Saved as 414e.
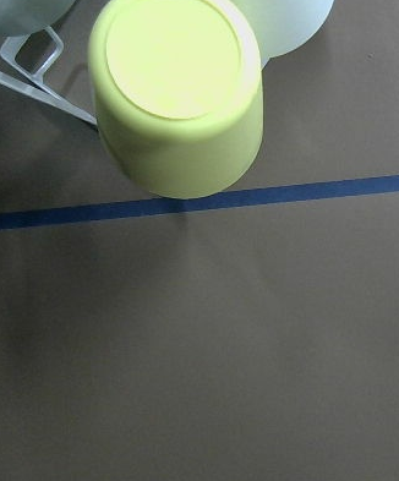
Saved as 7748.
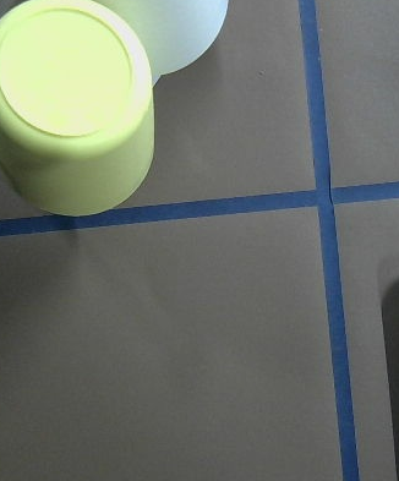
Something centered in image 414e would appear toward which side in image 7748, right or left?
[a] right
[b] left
[b] left
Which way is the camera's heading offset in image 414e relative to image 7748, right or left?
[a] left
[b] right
[a] left
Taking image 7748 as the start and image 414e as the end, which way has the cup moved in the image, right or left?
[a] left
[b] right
[b] right
